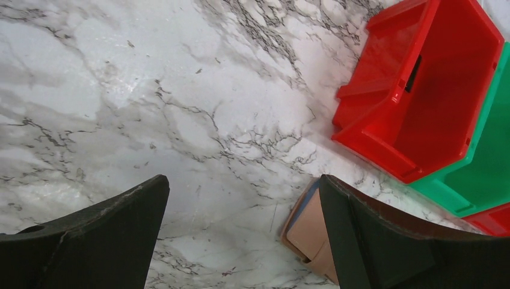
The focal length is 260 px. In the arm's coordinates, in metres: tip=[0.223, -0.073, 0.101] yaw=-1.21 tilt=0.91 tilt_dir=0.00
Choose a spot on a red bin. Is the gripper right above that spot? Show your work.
Red bin: at (411, 96)
Spot straight below the gripper: (206, 165)
Gap right in the image ≈ 0.264 m
Gap up in the image ≈ 0.076 m
Image right, in the arm's axes = (cos(yaw), sin(yaw)) = (cos(-1.21), sin(-1.21)) = (0.353, -0.936)
Image up, in the arm's axes = (-sin(yaw), cos(yaw)) = (0.936, 0.353)
Move = gap right × image right + gap up × image up = 0.264 × (0.353, -0.936) + 0.076 × (0.936, 0.353) = (0.164, -0.220) m
Goal = tip + move = (0.223, -0.073) + (0.164, -0.220) = (0.387, -0.293) m
Length of the move = √(0.164² + (-0.220)²) = 0.274 m
Lined up (within 0.02 m)? 0.274 ≥ 0.02, so no
